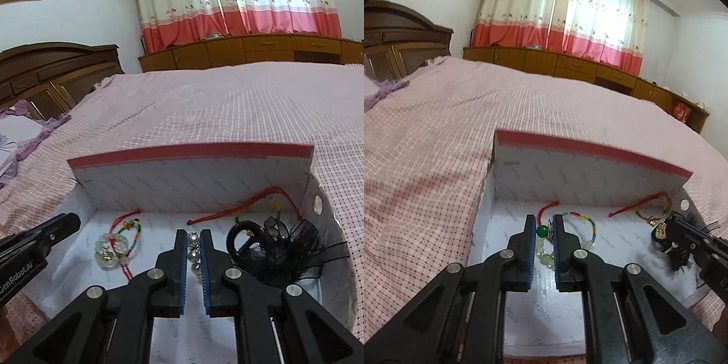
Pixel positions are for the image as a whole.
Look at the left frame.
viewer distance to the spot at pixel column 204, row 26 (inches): 66.8
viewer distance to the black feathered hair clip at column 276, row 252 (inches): 4.6
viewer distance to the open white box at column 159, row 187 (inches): 8.4
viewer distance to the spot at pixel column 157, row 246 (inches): 7.7
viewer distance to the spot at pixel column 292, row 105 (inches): 15.0
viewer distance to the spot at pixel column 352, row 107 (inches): 12.4
